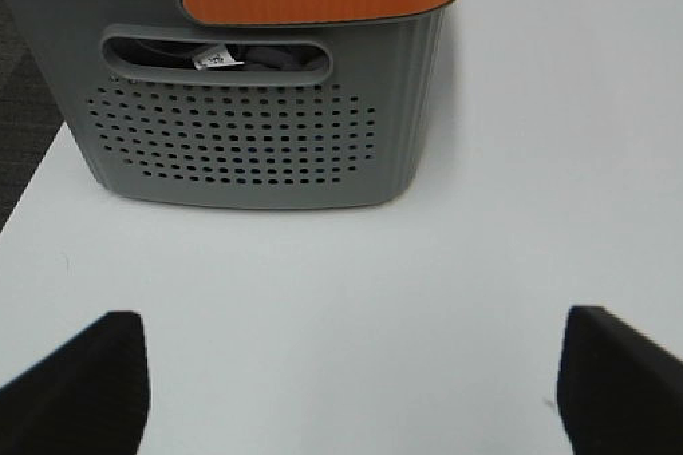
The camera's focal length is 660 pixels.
1. Please say distance from gripper finger tip until the grey perforated basket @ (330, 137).
285 millimetres
